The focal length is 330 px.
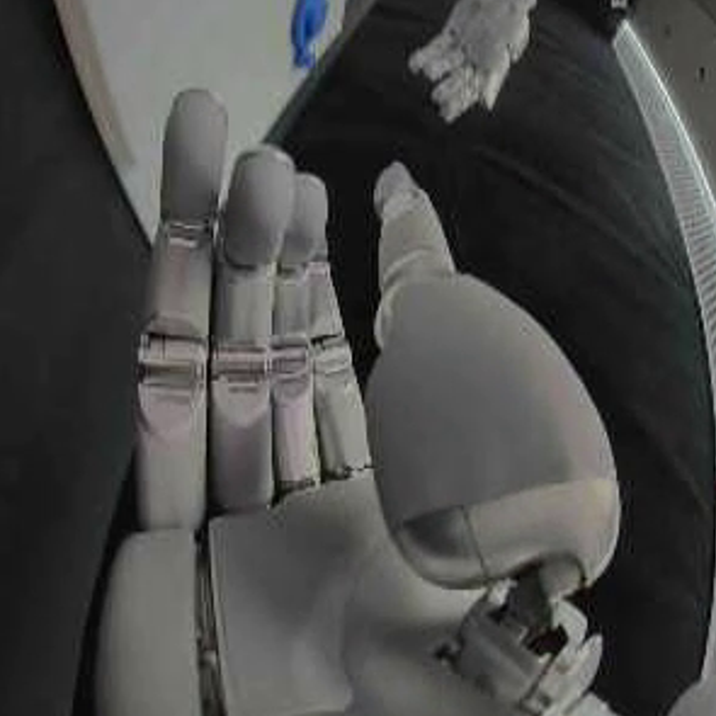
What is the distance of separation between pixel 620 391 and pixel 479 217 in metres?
0.652

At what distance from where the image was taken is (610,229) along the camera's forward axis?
1.026 m

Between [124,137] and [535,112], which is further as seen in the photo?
[535,112]

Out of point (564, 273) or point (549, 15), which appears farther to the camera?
point (549, 15)

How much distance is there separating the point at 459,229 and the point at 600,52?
7.531 feet

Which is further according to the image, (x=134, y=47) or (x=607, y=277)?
(x=607, y=277)

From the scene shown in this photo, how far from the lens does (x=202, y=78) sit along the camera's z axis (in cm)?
16.0

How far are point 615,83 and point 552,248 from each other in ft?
5.734

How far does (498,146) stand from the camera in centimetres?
99.7

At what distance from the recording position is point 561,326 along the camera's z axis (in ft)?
2.827

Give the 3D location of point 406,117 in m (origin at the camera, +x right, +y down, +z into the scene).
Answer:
(0.160, -0.636, 0.945)

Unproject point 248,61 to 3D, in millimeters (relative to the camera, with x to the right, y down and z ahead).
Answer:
(-90, -181, 202)

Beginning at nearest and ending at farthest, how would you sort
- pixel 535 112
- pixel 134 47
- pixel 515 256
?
1. pixel 134 47
2. pixel 515 256
3. pixel 535 112

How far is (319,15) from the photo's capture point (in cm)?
24.9

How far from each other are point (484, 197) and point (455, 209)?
12.9cm

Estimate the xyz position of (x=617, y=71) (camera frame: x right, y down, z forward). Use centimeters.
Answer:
(200.0, -166.2, 156.2)

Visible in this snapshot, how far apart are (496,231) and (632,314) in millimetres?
623

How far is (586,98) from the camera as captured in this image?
1.271 meters

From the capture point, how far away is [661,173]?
130.8 centimetres

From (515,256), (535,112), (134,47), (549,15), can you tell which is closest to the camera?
(134,47)

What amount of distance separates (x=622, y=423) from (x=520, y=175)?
0.757 metres

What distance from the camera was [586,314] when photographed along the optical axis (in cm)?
89.1

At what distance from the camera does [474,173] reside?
0.938 m
